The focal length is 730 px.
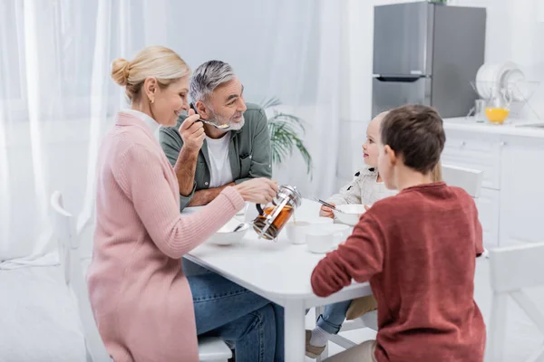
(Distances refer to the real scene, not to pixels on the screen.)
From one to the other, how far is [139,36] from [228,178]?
1777mm

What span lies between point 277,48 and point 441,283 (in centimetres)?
338

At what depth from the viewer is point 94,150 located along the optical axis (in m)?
4.13

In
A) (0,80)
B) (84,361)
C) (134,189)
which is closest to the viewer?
(134,189)

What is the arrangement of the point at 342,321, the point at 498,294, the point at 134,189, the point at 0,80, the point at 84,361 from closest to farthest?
the point at 498,294 < the point at 134,189 < the point at 342,321 < the point at 84,361 < the point at 0,80

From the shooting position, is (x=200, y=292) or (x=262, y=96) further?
(x=262, y=96)

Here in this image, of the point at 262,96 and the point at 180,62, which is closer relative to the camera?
the point at 180,62

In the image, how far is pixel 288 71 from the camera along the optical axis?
481 cm

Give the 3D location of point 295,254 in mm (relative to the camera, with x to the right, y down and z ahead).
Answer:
(58, 185, 1835)

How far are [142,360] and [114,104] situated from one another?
261 centimetres

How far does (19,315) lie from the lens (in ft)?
10.8

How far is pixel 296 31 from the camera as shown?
4789mm

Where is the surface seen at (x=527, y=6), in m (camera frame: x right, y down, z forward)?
(1.46, -1.00, 4.19)

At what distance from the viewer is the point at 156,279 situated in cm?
177

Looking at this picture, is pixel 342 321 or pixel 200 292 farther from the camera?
pixel 342 321

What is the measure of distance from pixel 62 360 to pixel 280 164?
7.55ft

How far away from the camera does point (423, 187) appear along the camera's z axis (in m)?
1.57

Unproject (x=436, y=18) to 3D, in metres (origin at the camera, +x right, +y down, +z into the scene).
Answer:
(0.94, -0.92, 4.17)

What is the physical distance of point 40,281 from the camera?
378 cm

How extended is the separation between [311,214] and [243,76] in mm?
2534

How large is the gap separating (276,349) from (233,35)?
9.65 ft

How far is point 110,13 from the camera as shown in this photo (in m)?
4.01

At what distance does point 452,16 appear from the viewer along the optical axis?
4266 mm
